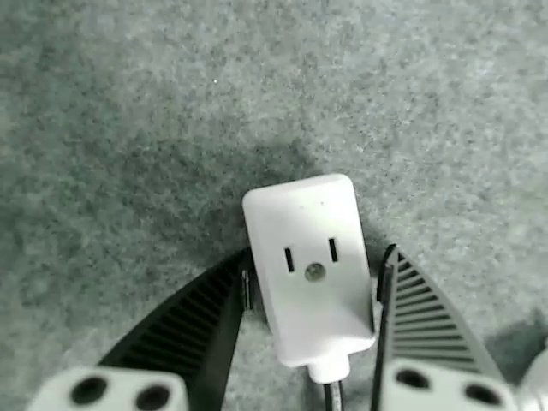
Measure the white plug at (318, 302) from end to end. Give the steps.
Actual span ~ 5.4 cm
Edge pixels: (295, 182), (334, 380)
Span in pixels = sqrt((334 - 295)**2 + (380 - 182)**2) = 202 px
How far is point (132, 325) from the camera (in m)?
0.11
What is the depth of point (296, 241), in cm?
9.5
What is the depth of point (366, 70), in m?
0.12
